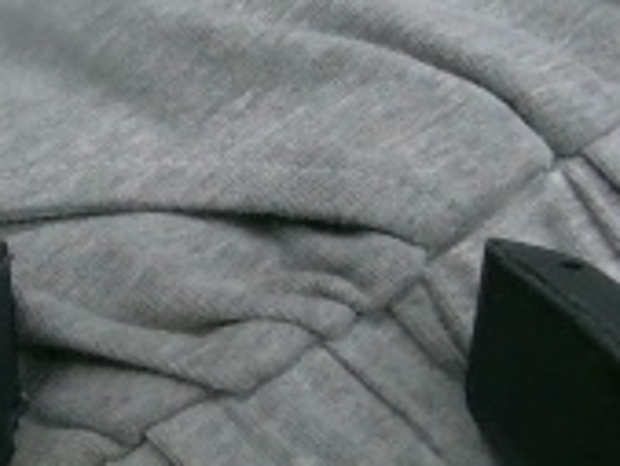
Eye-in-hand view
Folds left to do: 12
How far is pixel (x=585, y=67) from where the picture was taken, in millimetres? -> 132 mm.
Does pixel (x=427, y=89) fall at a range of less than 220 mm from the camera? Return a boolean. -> True
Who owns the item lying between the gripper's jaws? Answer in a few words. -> Can't tell from the photo.
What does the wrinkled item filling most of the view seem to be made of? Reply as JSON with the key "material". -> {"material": "fabric"}
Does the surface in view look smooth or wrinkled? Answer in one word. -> Wrinkled
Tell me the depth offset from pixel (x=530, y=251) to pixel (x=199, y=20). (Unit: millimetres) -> 21 mm.
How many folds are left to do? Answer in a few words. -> 12 folds left.
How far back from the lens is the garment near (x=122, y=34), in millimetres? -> 114 mm.
